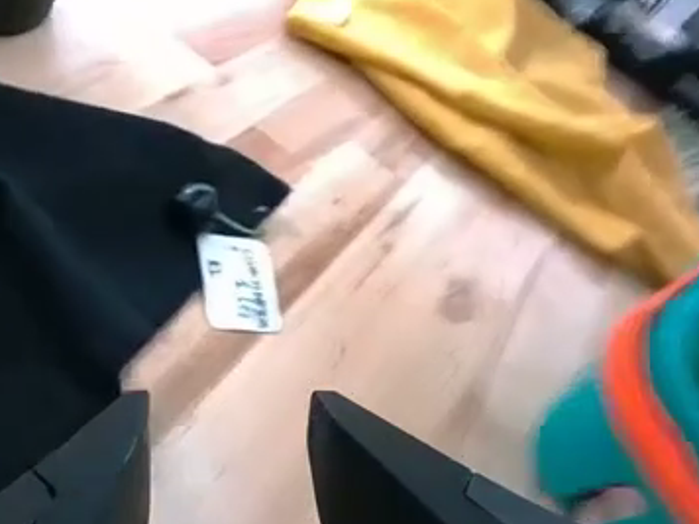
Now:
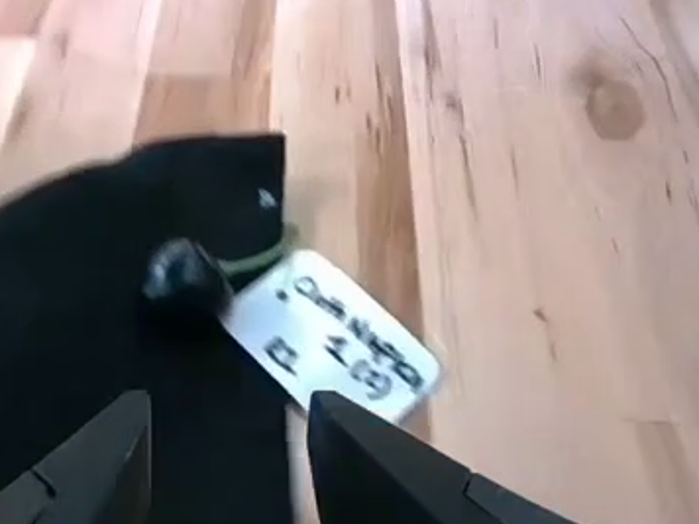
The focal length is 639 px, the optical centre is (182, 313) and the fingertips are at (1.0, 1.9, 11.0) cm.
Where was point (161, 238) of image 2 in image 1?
[201, 185]
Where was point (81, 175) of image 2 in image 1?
[187, 135]
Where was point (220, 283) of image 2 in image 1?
[210, 219]
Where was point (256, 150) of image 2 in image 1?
[274, 188]
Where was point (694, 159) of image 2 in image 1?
[475, 351]
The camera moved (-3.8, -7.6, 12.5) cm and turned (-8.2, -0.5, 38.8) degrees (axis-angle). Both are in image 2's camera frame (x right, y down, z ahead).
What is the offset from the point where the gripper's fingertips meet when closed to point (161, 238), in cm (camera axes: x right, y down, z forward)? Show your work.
Same point in image 1: (201, 185)
Lens distortion: small
Corrected for the turn = (201, 185) rotated by (8.2, 0.5, -38.8) degrees = (89, 109)
Shift in y = 109 − 238 = -129 px
Pixels from centre = 109 − 313 = -204 px
Depth = (focal length × move down − pixels from centre × move ahead) / shift = (639 × (-7.6) − (-204) × 12.5) / (-129) = (-4856.4 − (-2550)) / (-129) = -2306.4 / (-129) = 17.9 cm
Right of the camera = (x − centre x) × depth / focal length = (161 − 182) × 17.9 / 639 = -0.6 cm
Down from the camera = (y − centre y) × depth / focal length = (238 − 313) × 17.9 / 639 = -2.1 cm
From the fingertips = (right, down, depth) − fingertips = (-0.6, -2.1, 17.9) − (1.0, 1.9, 11.0) = (-1.6, -4.0, 6.9) cm
Would the fingertips close on that exact spot? no
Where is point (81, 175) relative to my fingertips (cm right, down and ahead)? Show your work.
Same point in image 1: (187, 135)
Lens distortion: small
Corrected for the turn = (187, 135) rotated by (8.2, 0.5, -38.8) degrees = (44, 76)
Shift in y = 76 − 175 = -99 px
Pixels from centre = 76 − 313 = -237 px
Depth = (focal length × move down − pixels from centre × move ahead) / shift = (639 × (-7.6) − (-237) × 12.5) / (-99) = (-4856.4 − (-2962.5)) / (-99) = -1893.9 / (-99) = 19.1 cm
Right of the camera = (x − centre x) × depth / focal length = (81 − 182) × 19.1 / 639 = -3.0 cm
Down from the camera = (y − centre y) × depth / focal length = (175 − 313) × 19.1 / 639 = -4.1 cm
From the fingertips = (right, down, depth) − fingertips = (-3.0, -4.1, 19.1) − (1.0, 1.9, 11.0) = (-4.0, -6.0, 8.1) cm
Would the fingertips close on that exact spot? no
